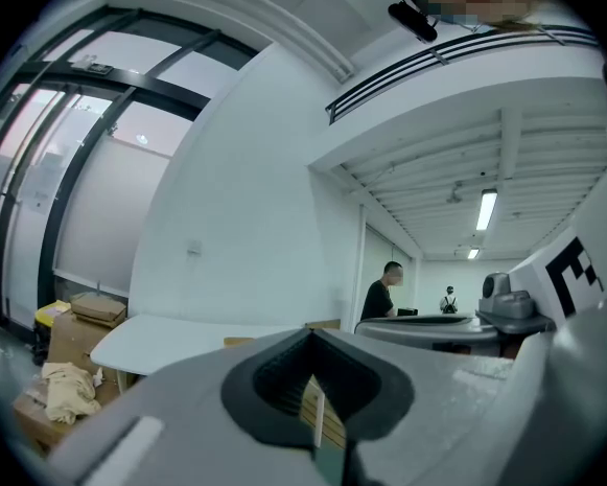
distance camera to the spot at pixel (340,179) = 181.6 cm
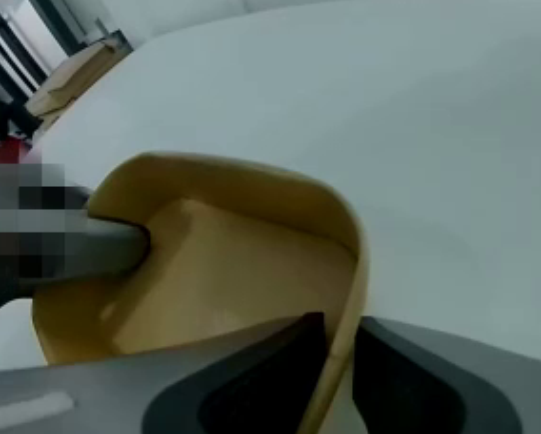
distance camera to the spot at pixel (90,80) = 60.4 cm
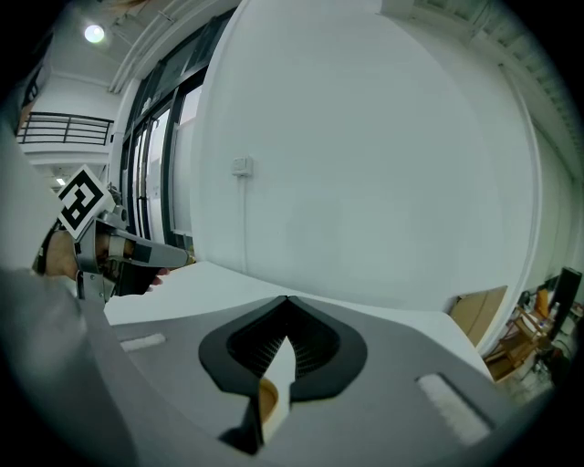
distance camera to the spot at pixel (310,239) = 53.4 cm
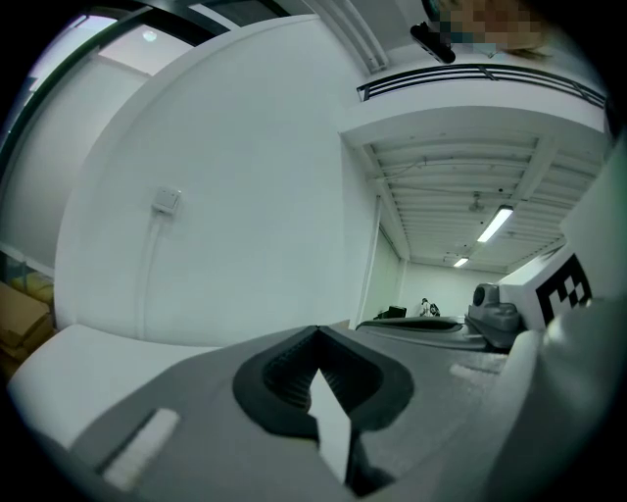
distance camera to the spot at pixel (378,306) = 303.3 cm
